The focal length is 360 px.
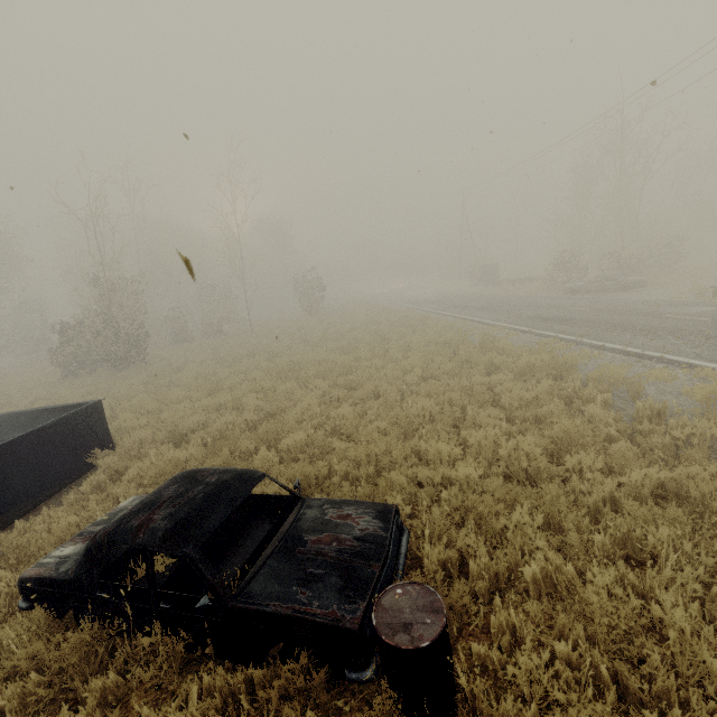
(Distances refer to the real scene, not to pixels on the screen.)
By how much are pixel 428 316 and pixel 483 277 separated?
18.8 m

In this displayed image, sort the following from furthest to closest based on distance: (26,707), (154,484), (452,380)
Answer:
(452,380) → (154,484) → (26,707)

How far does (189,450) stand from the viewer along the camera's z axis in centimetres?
780

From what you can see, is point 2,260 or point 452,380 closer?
point 452,380

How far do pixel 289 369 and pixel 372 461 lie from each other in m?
8.08

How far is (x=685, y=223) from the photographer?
3278 cm

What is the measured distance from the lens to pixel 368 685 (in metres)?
2.91

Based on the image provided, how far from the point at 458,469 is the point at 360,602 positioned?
275cm

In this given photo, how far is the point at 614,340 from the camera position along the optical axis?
11.1m

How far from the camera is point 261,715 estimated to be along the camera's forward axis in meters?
3.07

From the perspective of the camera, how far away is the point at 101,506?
6.20m

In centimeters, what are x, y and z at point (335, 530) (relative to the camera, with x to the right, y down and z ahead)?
(-24, 182, 380)

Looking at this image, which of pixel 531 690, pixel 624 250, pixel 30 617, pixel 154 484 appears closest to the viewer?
pixel 531 690

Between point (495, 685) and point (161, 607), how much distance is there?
121 inches

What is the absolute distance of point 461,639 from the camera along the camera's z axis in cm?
343

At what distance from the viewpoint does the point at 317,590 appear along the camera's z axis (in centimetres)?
313

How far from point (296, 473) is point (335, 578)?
2567 mm

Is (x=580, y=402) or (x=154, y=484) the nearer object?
(x=154, y=484)

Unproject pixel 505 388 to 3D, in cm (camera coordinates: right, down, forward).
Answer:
(334, 67, 812)

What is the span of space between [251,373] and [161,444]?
5.70 m

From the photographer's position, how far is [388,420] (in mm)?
8039

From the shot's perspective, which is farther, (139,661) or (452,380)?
(452,380)
